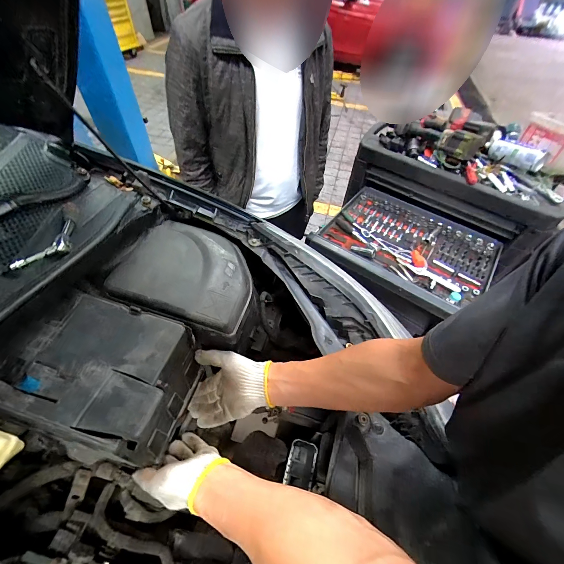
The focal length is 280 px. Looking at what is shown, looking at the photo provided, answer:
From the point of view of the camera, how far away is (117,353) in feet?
1.363

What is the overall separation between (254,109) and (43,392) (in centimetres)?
74.0

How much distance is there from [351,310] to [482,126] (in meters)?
0.876

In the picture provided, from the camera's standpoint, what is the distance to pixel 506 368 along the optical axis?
25.7cm

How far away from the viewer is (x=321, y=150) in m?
0.958

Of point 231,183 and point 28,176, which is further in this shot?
point 231,183

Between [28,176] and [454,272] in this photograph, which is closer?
[28,176]

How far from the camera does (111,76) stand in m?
1.548

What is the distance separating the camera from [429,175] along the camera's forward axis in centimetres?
93.8

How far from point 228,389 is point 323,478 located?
8.37 inches

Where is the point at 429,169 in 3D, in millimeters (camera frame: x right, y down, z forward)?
(501, -384, 940)

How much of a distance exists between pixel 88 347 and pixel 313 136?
0.819 metres

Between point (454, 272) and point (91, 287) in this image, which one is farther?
point (454, 272)

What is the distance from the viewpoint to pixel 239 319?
0.502 m

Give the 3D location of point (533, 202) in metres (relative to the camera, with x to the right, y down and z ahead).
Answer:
(0.771, -0.245, 0.849)

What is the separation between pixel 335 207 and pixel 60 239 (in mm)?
2127

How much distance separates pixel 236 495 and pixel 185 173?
809 mm

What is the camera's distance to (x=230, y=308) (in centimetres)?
49.5

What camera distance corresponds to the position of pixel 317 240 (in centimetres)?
91.7

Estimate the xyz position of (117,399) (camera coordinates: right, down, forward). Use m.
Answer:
(-0.218, 0.156, 0.367)

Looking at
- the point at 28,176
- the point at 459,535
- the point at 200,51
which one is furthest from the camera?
the point at 200,51

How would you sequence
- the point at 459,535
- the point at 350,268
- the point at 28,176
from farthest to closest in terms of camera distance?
the point at 350,268 → the point at 28,176 → the point at 459,535

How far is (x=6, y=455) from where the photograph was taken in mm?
290
